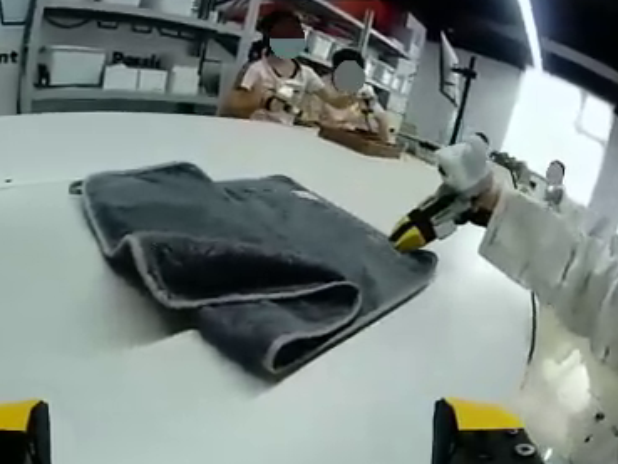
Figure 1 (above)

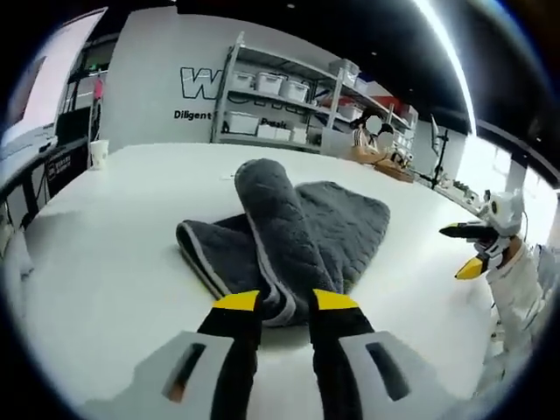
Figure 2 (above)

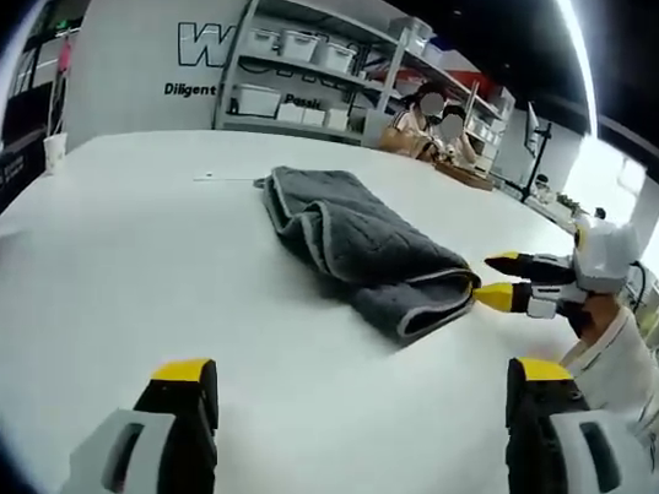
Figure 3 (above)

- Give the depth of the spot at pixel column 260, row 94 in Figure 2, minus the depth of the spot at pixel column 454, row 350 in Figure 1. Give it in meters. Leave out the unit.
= 1.466
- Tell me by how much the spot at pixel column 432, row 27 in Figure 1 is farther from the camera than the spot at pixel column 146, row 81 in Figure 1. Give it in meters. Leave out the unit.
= 2.852
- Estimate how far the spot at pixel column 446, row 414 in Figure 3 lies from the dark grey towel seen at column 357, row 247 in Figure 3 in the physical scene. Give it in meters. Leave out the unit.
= 0.156
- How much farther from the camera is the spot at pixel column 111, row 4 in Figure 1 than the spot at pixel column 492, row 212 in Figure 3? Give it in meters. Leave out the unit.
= 0.729
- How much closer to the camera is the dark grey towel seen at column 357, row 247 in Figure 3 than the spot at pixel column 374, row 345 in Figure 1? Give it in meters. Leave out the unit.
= 0.075
